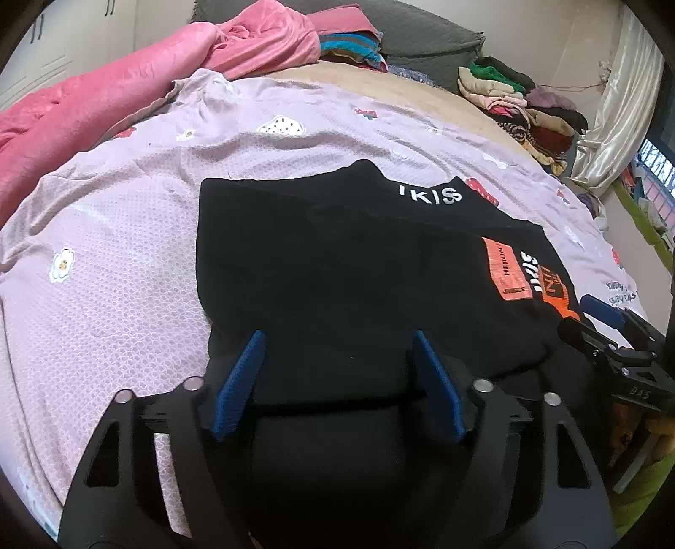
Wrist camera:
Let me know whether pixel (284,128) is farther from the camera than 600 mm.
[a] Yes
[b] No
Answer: [b] No
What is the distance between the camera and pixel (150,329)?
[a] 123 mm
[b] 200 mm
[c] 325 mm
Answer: [a] 123 mm
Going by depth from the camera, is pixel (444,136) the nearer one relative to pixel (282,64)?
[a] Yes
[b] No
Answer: [a] Yes
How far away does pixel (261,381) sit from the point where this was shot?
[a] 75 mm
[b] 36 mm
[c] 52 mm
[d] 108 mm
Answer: [d] 108 mm
